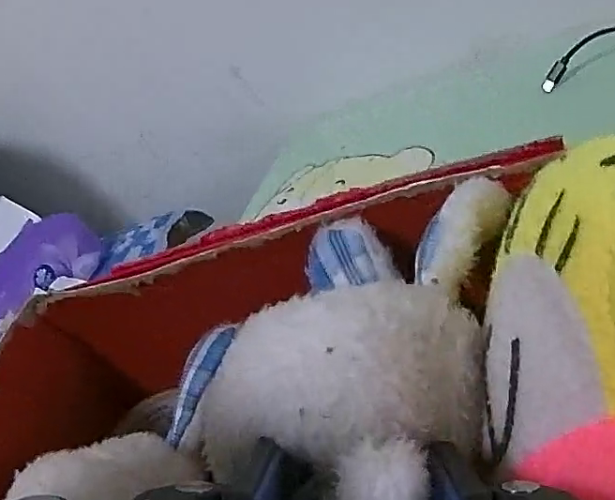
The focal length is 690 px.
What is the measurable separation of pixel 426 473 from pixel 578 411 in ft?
0.106

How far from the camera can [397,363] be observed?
0.478ft

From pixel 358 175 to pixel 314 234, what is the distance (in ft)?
0.983

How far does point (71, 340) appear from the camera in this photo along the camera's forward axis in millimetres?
322

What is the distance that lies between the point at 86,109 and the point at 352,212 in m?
0.586

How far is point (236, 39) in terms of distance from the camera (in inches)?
25.14

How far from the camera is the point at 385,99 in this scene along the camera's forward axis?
2.026ft

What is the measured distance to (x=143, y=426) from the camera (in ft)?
1.076

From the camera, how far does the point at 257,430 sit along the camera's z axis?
5.83 inches

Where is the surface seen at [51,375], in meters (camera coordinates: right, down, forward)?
(-0.119, 0.056, 0.309)

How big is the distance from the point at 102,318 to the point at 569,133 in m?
0.312

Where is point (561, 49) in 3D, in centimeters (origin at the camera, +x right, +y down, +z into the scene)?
(20.1, -16.4, 53.0)

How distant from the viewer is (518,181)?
20.3 cm

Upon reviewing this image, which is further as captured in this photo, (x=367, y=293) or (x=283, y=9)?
(x=283, y=9)

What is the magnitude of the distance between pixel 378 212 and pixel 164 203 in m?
0.600

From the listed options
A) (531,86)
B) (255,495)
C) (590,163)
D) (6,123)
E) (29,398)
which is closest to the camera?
(255,495)

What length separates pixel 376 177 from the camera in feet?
1.707

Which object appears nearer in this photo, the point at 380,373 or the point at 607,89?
the point at 380,373

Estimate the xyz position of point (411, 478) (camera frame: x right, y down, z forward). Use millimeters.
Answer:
(19, 44, 129)

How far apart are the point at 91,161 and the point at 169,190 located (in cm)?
10.0

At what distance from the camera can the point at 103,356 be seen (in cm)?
32.7

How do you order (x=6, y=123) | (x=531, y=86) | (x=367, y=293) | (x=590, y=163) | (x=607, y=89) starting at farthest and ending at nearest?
(x=6, y=123), (x=531, y=86), (x=607, y=89), (x=367, y=293), (x=590, y=163)

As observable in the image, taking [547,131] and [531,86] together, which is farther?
[531,86]
